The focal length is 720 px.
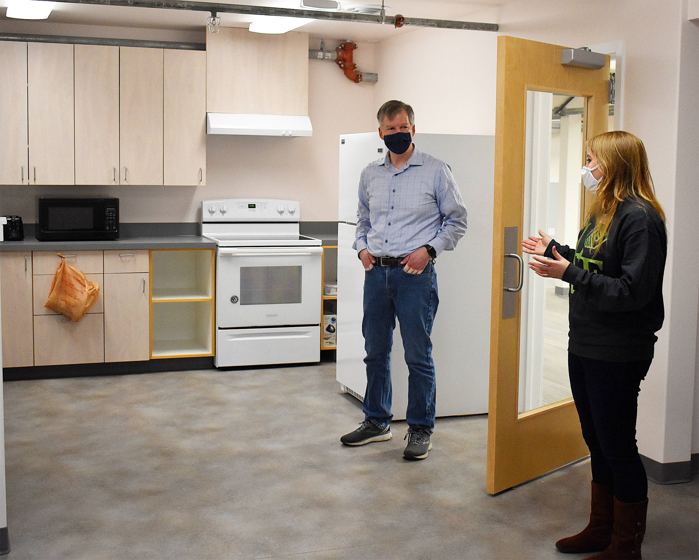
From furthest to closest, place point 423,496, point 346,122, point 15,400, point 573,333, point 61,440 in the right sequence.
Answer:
1. point 346,122
2. point 15,400
3. point 61,440
4. point 423,496
5. point 573,333

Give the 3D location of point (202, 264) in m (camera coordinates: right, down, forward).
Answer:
(-1.06, -0.11, 5.18)

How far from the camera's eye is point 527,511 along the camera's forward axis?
2801 millimetres

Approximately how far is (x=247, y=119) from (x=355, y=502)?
3.15 meters

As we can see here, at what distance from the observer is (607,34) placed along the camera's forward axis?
3293mm

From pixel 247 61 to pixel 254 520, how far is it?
11.4ft

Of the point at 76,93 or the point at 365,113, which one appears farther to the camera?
the point at 365,113

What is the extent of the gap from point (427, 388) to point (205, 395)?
1590 mm

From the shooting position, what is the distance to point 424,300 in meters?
3.27

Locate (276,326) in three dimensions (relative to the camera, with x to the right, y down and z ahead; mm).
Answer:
(-509, 327, 5008)

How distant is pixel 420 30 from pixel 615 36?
2142mm

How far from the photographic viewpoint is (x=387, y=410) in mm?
3600

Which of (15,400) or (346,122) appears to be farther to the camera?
(346,122)

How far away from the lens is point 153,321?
5.38m

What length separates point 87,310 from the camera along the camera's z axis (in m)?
4.61

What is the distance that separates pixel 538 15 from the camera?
12.6 ft

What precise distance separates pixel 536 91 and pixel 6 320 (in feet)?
11.4

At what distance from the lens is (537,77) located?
2797 millimetres

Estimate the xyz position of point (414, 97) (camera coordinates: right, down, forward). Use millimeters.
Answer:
(474, -1332, 5246)

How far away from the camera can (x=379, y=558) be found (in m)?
2.44

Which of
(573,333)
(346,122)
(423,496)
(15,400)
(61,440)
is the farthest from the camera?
(346,122)

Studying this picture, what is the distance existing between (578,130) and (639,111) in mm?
262

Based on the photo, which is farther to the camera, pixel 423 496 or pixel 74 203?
pixel 74 203
